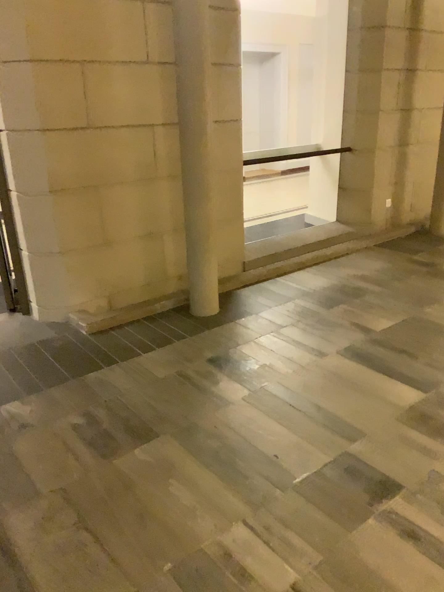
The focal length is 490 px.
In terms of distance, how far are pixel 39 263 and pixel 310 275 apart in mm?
2248

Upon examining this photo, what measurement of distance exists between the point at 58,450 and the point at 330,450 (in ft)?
3.99

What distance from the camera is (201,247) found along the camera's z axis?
3.39 metres

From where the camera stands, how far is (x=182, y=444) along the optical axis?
2229 mm

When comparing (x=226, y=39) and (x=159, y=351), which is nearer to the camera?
(x=159, y=351)

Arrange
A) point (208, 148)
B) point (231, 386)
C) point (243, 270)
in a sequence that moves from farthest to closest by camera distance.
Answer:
point (243, 270) > point (208, 148) > point (231, 386)

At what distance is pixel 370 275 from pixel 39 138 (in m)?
2.86

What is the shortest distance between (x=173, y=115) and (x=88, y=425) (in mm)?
2367

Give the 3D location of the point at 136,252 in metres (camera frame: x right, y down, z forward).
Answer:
(-0.65, -0.29, 3.77)

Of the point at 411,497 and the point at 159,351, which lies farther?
the point at 159,351

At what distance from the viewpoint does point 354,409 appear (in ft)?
8.02

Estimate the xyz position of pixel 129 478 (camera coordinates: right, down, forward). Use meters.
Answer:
(-0.38, 0.78, 2.02)

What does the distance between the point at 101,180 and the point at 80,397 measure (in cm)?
158

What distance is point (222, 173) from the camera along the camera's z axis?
406cm

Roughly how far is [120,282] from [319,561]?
2.57 metres

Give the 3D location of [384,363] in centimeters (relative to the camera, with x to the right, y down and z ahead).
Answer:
(95, 43, 286)

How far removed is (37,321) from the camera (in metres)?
3.54

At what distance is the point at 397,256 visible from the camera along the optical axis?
477 cm

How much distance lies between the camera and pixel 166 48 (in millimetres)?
3494

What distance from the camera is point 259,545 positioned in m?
1.71

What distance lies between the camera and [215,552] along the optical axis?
1685 millimetres

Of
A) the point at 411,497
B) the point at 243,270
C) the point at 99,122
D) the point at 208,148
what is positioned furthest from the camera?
the point at 243,270
